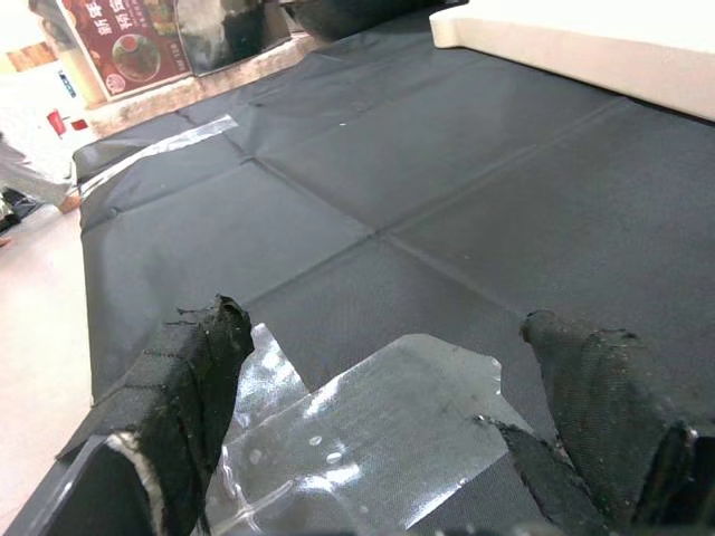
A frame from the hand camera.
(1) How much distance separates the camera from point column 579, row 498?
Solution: about 8.3 centimeters
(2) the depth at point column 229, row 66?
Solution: about 95.9 centimeters
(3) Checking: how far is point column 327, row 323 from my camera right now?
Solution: about 18.3 centimeters
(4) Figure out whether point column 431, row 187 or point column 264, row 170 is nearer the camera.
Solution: point column 431, row 187
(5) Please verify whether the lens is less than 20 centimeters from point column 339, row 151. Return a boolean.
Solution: false
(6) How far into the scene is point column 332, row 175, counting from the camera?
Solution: about 30.5 centimeters
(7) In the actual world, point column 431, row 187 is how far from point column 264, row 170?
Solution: about 14.6 centimeters
